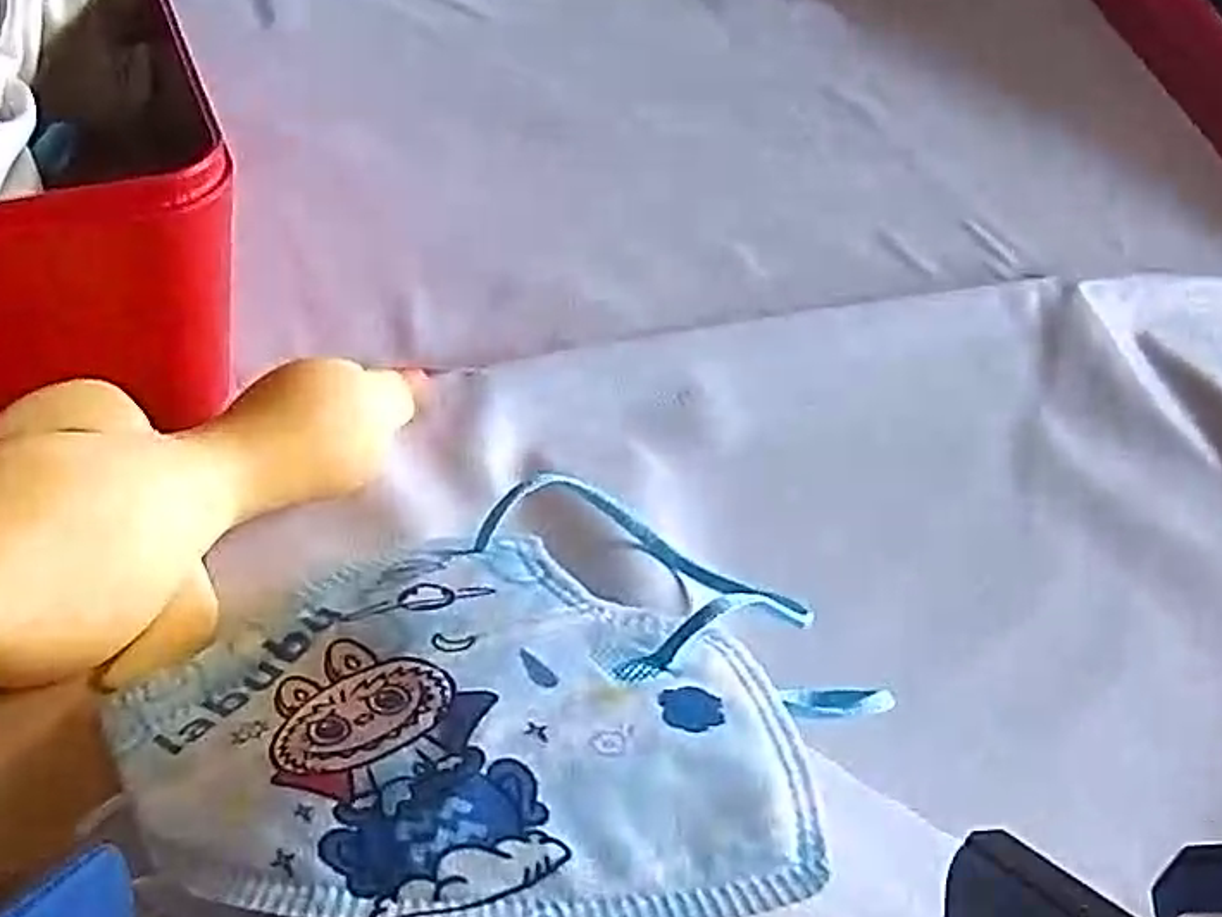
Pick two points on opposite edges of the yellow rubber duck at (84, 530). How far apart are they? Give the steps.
True size ≈ 5.4 cm
Endpoints: (54, 385), (118, 686)
Size in the image = sqrt((118 - 54)^2 + (686 - 385)^2) = 308 px
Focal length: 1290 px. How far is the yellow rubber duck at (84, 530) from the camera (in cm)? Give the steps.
Distance = focal length * true size / size in the image = 1290 * 5.4 / 308 = 22.6 cm
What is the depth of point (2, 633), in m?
0.194
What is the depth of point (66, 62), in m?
0.294
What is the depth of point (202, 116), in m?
0.240
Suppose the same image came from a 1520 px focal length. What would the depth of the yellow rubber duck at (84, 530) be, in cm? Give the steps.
Distance = focal length * true size / size in the image = 1520 * 5.4 / 308 = 26.6 cm
